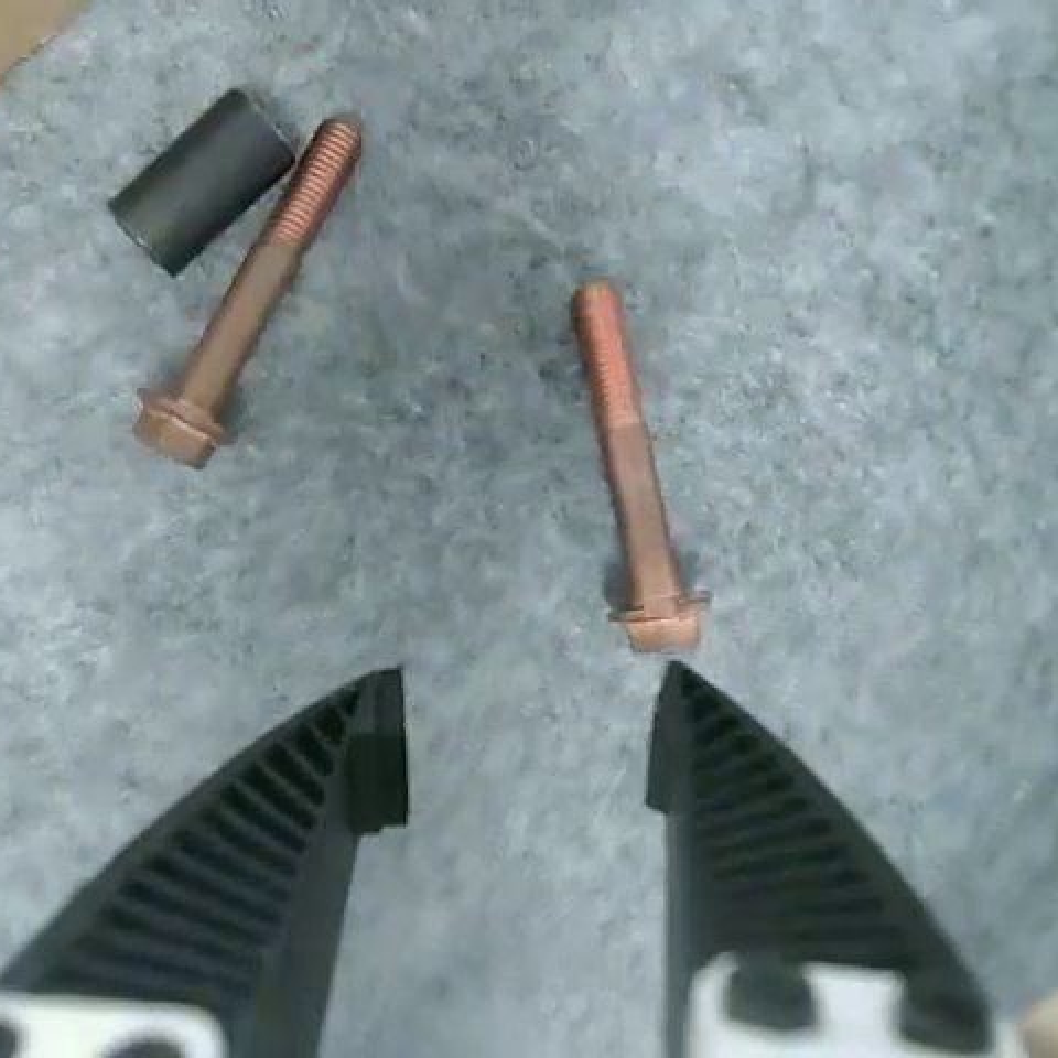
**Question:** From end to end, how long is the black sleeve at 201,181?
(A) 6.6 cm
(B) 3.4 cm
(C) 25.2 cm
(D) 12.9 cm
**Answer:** (B) 3.4 cm

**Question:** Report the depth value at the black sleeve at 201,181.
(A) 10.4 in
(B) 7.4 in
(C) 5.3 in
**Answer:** (B) 7.4 in

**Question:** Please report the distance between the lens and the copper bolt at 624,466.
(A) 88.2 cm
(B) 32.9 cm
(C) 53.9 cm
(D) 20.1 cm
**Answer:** (D) 20.1 cm

